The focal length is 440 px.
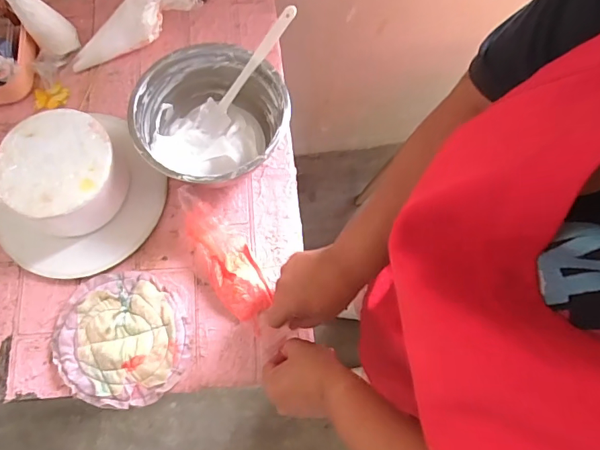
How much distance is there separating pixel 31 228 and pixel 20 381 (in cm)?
19.6

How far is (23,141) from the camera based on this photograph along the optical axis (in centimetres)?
51.0

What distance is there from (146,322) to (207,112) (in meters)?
0.286

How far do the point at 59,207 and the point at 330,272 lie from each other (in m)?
0.322

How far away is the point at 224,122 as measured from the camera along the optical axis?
570 millimetres

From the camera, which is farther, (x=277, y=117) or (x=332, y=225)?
(x=332, y=225)

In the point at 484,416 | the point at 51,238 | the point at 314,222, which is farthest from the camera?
the point at 314,222

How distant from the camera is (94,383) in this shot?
0.494 metres

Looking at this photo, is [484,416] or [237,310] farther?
[237,310]

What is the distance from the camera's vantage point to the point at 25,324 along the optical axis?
0.512 metres

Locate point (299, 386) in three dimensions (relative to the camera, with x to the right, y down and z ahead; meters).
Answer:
(-0.003, 0.163, 0.443)

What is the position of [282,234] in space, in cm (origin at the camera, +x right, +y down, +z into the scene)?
(-2.6, 1.3, 58.3)

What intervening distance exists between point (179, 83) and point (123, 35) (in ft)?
0.477

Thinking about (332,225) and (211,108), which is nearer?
(211,108)

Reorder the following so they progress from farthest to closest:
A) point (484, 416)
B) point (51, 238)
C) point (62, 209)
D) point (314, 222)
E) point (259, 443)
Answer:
point (314, 222)
point (259, 443)
point (51, 238)
point (62, 209)
point (484, 416)

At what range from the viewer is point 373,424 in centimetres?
37.9

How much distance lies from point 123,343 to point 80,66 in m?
0.429

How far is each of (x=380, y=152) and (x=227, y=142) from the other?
0.902 metres

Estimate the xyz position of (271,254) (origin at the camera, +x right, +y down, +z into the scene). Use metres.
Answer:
(-0.039, 0.038, 0.570)

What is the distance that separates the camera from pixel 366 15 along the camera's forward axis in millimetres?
895

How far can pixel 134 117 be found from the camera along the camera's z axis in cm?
51.7

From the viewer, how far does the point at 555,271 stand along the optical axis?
0.228 metres

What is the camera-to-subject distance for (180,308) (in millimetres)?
531
